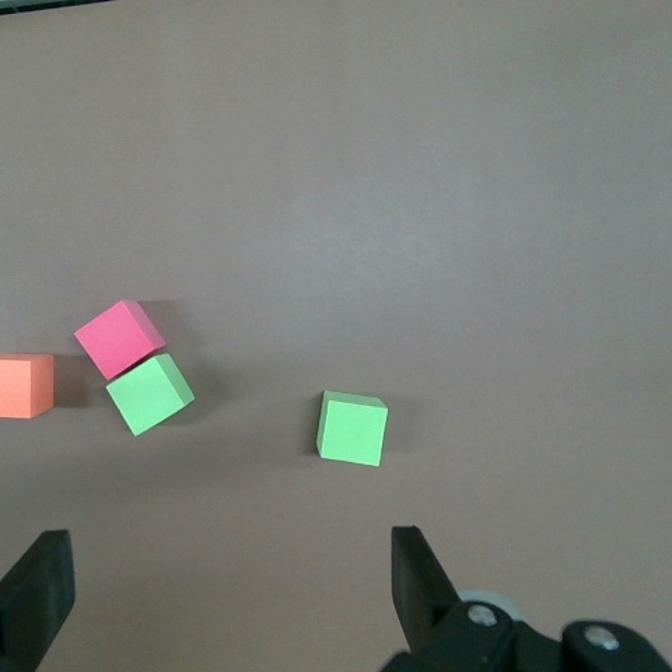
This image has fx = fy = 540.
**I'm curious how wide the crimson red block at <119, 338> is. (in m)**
0.07 m.

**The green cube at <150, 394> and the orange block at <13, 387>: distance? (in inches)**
6 in.

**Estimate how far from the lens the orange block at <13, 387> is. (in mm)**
543 mm.

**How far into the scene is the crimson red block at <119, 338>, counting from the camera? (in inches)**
21 in.

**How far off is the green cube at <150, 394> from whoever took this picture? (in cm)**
54 cm.

